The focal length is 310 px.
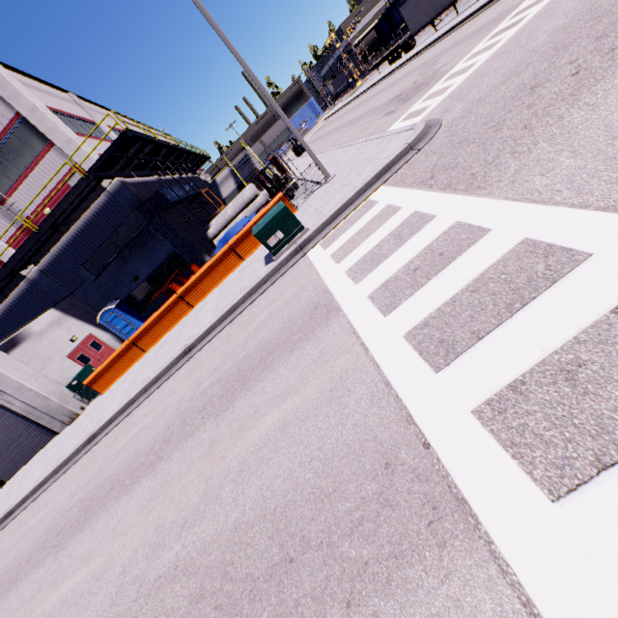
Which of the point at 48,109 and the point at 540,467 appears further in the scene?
the point at 48,109

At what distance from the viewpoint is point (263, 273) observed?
9.91 m

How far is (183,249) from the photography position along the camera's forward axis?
20844 millimetres

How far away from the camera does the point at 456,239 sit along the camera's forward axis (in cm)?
463

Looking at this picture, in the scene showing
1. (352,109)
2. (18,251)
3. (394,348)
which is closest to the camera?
(394,348)

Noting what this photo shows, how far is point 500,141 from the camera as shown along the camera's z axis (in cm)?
579

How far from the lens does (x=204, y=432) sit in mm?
5926

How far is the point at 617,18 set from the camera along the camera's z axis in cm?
595

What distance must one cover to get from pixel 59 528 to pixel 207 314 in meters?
6.96

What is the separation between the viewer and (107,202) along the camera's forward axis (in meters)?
19.2

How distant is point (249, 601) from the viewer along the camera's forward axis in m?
2.95

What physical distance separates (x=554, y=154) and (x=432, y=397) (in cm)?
408

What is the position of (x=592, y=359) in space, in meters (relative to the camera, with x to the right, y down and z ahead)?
(2.19, 0.39, 2.39)

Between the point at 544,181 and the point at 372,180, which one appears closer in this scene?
the point at 544,181

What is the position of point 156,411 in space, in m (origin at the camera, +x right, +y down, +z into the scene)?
(-4.27, 2.89, 8.68)

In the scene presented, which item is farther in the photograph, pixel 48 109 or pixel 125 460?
pixel 48 109

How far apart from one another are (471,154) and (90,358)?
21.6m

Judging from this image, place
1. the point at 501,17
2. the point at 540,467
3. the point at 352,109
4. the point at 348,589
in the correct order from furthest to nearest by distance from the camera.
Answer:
the point at 352,109
the point at 501,17
the point at 348,589
the point at 540,467

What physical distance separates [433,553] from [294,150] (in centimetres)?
4129

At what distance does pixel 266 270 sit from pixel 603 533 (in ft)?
29.7

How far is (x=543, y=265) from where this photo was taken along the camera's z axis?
3285mm

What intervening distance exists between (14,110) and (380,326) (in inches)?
932

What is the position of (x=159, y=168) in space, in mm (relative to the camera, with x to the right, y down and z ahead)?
(-13074, -12312, 27078)
